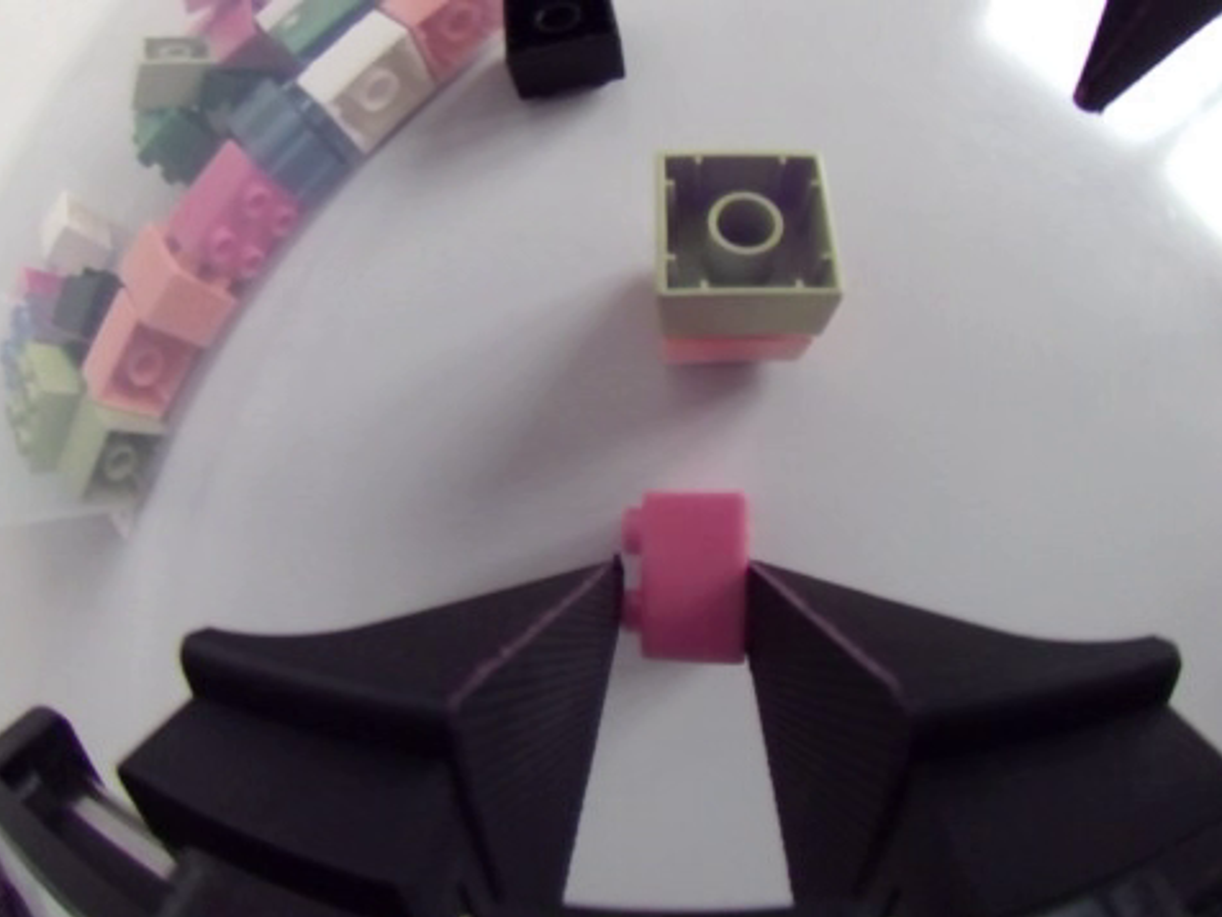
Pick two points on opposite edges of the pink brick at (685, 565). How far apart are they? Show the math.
Actual size ≈ 3.1 cm
Edges: (685, 494), (685, 661)
Size in pixels = 661 − 494 = 167 px
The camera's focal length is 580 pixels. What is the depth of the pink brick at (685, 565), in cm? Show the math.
Distance from the camera = focal length × actual size / size in pixels = 580 × 3.1 / 167 = 10.8 cm
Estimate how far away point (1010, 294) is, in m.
0.142
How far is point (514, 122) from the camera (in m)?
0.151
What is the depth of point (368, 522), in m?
0.135
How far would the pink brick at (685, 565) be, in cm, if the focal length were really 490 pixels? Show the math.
Distance from the camera = focal length × actual size / size in pixels = 490 × 3.1 / 167 = 9.1 cm
